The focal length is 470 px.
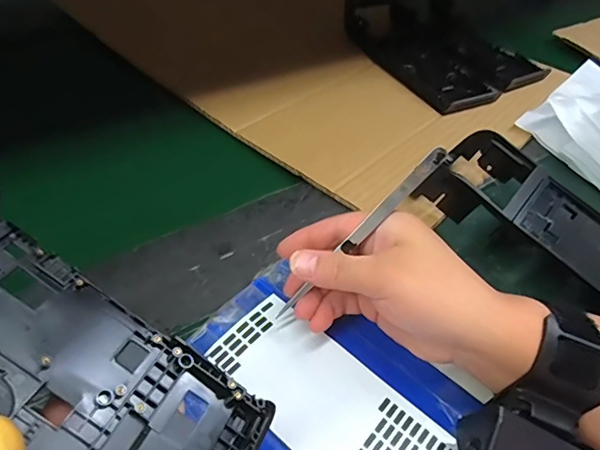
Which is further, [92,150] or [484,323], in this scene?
[92,150]

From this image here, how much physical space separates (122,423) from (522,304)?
0.195m

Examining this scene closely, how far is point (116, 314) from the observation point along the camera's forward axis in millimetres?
195

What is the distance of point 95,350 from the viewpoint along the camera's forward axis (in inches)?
7.17

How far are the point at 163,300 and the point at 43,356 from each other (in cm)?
14.3

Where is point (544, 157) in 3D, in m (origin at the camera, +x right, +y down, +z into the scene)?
(0.239, -0.066, 0.462)

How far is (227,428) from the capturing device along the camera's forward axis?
0.628ft

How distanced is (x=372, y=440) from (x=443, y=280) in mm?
98

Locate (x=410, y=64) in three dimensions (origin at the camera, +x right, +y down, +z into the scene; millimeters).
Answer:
(128, -187, 549)

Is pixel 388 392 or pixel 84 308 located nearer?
pixel 84 308

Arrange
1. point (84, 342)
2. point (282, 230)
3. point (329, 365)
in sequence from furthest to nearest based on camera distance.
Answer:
point (282, 230)
point (329, 365)
point (84, 342)

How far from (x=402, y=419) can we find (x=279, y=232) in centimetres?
15.9

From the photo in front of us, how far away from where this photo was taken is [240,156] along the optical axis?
439 millimetres

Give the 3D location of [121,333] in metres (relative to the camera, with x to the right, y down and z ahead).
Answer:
(-0.072, 0.044, 0.191)

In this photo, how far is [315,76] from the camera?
549mm

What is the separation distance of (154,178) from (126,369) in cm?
27.9

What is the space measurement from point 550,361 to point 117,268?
10.55 inches

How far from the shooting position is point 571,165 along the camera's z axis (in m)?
0.447

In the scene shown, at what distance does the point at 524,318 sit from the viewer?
0.234 m

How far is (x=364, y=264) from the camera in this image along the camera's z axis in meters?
0.243

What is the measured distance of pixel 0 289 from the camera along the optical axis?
17.8 cm

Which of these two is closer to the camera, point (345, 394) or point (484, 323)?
point (484, 323)

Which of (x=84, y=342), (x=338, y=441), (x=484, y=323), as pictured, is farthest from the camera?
(x=338, y=441)
